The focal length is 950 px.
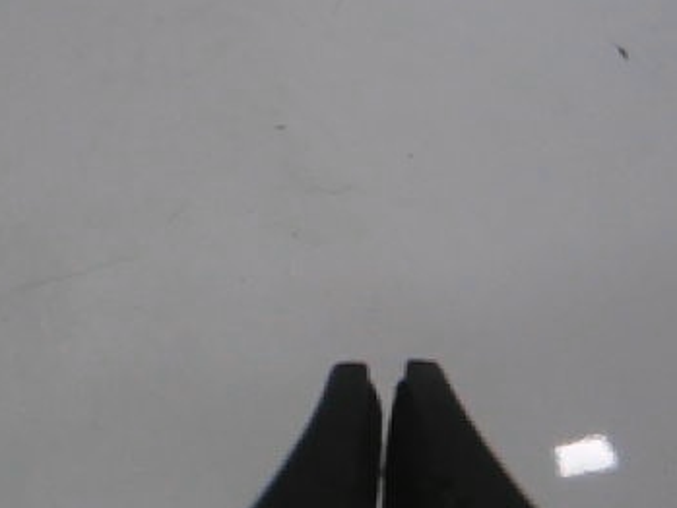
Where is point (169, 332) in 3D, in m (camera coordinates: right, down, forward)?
(-0.036, 0.016, 0.208)

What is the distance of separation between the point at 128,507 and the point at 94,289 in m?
0.045

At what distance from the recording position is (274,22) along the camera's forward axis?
215 millimetres

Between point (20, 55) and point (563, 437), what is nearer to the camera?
point (563, 437)

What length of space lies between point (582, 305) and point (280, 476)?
0.122 meters

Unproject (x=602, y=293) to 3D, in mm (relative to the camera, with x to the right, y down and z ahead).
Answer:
(54, 8, 197)

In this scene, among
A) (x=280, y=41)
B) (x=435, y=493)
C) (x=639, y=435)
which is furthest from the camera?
(x=280, y=41)

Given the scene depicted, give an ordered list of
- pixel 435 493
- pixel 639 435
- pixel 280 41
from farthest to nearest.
pixel 280 41 → pixel 639 435 → pixel 435 493

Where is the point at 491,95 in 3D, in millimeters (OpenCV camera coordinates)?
(34, -35, 206)

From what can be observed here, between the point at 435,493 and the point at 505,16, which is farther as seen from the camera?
the point at 505,16

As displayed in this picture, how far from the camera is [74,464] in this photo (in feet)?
0.678

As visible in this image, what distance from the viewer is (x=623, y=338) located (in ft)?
0.641

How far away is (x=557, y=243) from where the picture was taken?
0.656ft

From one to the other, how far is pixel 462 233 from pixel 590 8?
0.191ft

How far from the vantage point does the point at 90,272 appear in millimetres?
212

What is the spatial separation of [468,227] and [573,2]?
0.056 meters

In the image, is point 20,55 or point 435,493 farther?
point 20,55

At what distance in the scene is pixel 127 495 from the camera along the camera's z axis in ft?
0.671

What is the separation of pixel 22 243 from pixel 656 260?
13.6 cm

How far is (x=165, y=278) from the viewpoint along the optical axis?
210 mm

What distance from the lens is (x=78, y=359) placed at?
0.688ft

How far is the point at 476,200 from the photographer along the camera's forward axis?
20.3 cm
